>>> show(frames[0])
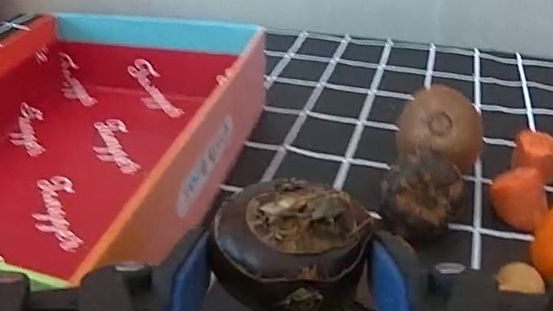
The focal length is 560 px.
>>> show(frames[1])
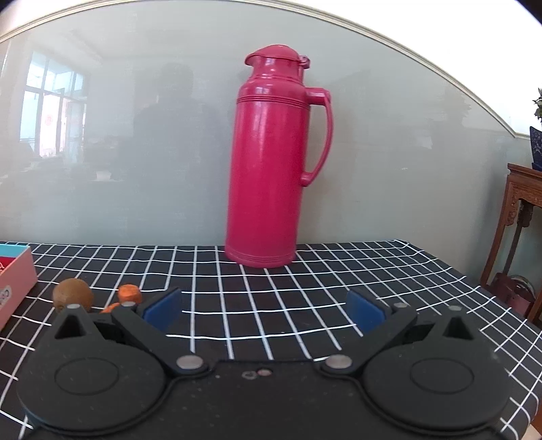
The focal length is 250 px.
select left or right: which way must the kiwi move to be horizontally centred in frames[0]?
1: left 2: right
1
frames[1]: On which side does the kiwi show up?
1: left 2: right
1
